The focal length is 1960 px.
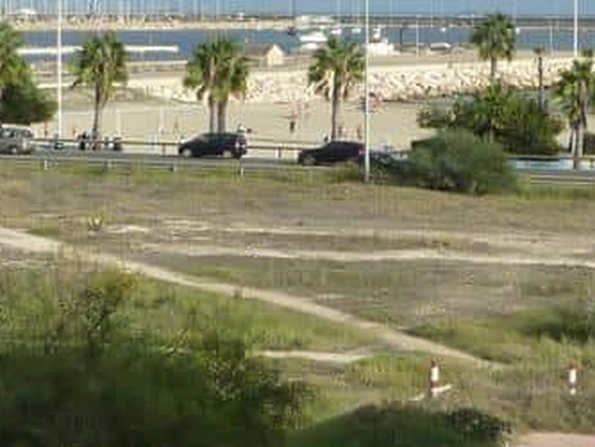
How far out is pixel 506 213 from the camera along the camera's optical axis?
6493 cm

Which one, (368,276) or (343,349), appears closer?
(343,349)

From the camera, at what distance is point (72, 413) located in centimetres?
1746

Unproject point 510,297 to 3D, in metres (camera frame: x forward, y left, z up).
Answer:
(46.04, -5.02, -1.75)

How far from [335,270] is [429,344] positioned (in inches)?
419

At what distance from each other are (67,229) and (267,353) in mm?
22036

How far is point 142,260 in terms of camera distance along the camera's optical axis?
52070 mm

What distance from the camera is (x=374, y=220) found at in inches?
2449

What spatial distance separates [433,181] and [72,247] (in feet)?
69.9

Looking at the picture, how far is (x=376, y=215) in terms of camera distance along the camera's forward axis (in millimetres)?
63758

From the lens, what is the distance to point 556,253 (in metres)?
54.9

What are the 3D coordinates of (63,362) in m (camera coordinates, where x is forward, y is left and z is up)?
(18.16, 2.14, -1.27)

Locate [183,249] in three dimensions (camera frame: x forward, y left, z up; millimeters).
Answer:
(54796, 3167, -723)

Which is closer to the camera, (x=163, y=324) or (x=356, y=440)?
(x=356, y=440)

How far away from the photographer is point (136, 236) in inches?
2263

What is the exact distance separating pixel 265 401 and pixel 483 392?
1212cm

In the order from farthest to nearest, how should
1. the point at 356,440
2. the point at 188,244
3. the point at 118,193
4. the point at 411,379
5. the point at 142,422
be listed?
1. the point at 118,193
2. the point at 188,244
3. the point at 411,379
4. the point at 356,440
5. the point at 142,422

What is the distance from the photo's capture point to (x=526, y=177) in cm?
7492

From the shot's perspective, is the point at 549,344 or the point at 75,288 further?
the point at 549,344

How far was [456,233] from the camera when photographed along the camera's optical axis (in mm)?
59187

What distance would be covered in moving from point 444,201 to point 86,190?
12.8 m

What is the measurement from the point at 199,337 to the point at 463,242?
35.4 m

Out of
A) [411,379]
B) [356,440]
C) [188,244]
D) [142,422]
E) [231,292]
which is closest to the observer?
[142,422]
